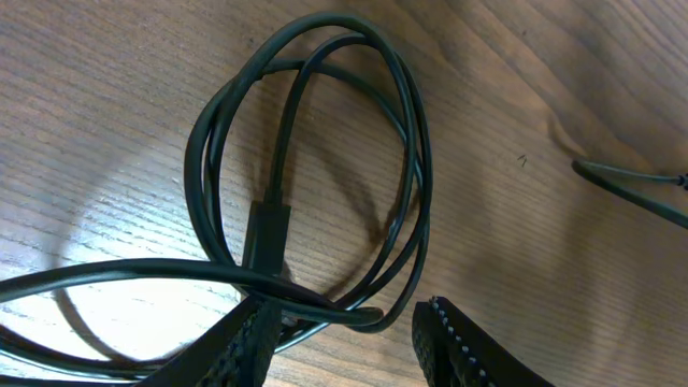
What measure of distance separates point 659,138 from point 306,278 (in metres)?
0.24

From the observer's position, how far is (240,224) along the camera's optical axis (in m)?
0.15

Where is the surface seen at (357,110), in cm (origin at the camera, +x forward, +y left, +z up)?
(16.2, -0.5, 3.9)

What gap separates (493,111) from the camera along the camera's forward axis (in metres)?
0.18

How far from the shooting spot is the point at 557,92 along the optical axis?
194mm

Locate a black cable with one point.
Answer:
(414, 161)

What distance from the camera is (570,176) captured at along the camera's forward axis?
8.17 inches

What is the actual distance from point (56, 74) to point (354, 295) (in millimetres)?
150

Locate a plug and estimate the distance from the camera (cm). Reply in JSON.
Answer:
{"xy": [269, 228], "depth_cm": 14.9}

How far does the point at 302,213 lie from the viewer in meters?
0.16

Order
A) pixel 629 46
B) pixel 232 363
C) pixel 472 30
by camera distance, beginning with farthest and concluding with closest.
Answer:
pixel 629 46, pixel 472 30, pixel 232 363

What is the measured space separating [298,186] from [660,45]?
0.775 ft

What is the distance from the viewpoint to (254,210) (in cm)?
15.0

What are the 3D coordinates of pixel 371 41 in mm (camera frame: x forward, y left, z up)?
(157, -11, 69)

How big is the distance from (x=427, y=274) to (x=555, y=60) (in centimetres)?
13.7

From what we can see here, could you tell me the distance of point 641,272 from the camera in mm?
243

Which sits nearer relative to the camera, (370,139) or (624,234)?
(370,139)

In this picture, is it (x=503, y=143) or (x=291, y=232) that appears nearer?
(x=291, y=232)

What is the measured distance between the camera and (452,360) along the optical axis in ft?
0.20
